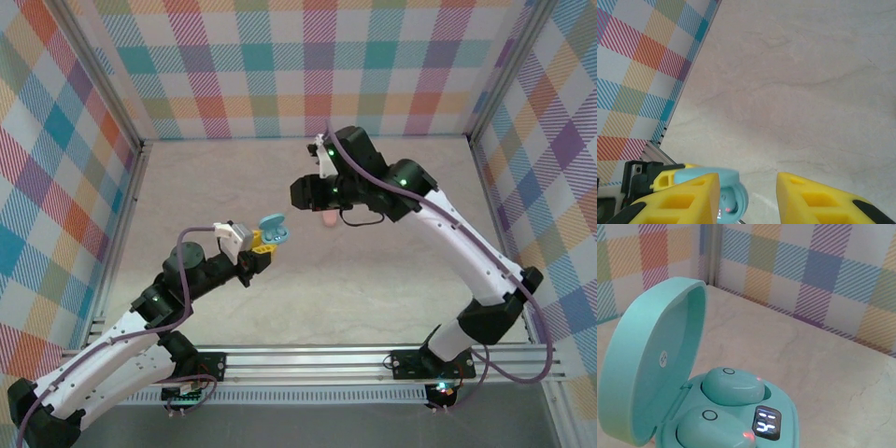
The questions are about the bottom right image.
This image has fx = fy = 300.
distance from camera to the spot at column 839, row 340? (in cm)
73.3 centimeters from the camera.

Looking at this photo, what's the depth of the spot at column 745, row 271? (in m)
It's 0.917 meters away.

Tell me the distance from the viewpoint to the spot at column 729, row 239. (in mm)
That's 912 millimeters.

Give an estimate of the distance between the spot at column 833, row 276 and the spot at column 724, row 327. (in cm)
About 29.7 centimeters apart.

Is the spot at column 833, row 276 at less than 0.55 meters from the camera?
No.

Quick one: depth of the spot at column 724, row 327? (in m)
I'd estimate 0.720 meters.

